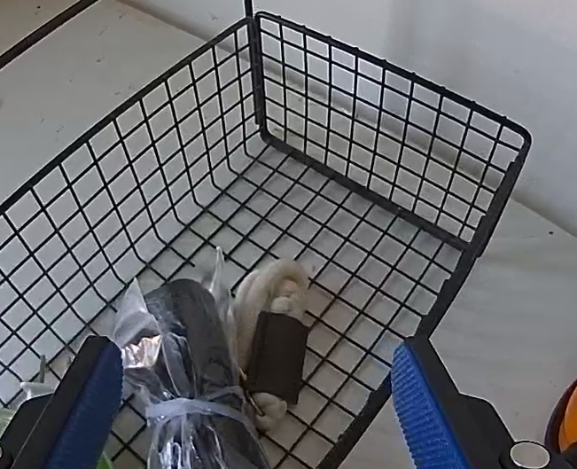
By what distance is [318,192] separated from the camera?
303mm

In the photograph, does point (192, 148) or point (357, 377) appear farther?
point (192, 148)

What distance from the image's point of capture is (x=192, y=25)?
0.389 metres

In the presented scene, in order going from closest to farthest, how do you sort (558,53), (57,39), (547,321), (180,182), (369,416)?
1. (369,416)
2. (558,53)
3. (547,321)
4. (180,182)
5. (57,39)

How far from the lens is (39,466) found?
72 mm

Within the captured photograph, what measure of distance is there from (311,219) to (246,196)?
0.039 m

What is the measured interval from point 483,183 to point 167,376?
21.4cm

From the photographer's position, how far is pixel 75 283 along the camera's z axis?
274 millimetres

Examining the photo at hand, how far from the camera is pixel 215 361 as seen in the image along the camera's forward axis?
0.687ft

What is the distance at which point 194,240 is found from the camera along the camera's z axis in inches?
11.41

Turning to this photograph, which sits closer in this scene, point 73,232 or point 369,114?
point 73,232

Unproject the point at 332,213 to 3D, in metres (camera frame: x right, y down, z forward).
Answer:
(0.024, -0.012, 0.299)

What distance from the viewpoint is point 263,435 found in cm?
23.4

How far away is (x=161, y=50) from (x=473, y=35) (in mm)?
223

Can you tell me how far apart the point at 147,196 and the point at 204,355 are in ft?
0.420

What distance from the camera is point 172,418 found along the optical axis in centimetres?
19.1

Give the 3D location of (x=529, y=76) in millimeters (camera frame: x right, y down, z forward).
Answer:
(122, -78, 248)

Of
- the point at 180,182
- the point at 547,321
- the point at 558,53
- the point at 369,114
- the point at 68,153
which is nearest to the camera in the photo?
the point at 68,153

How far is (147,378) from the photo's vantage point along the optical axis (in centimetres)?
20.0

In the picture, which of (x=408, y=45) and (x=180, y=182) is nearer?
(x=408, y=45)

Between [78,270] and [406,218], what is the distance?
0.572ft

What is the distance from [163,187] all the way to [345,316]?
127 millimetres

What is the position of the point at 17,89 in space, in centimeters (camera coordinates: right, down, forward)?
(-19.6, -10.5, 35.3)
